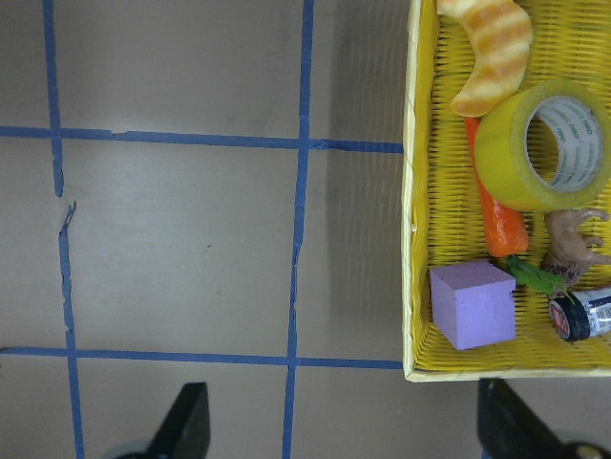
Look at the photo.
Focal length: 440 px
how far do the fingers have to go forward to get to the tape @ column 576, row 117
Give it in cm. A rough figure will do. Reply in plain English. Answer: About 25 centimetres along the axis.
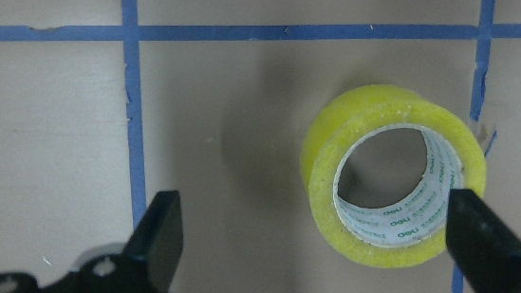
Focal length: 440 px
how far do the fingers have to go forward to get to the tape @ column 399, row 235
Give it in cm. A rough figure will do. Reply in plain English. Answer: About 12 centimetres along the axis.
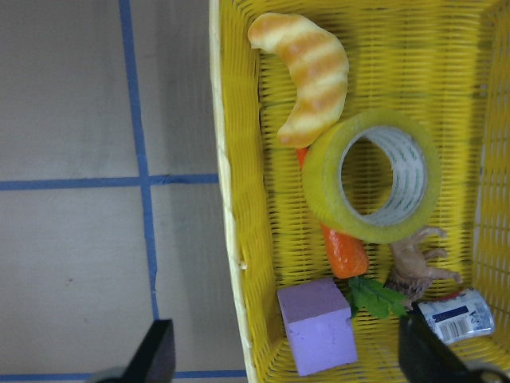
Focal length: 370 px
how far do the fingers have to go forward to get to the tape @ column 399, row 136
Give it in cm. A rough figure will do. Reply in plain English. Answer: About 16 centimetres along the axis.
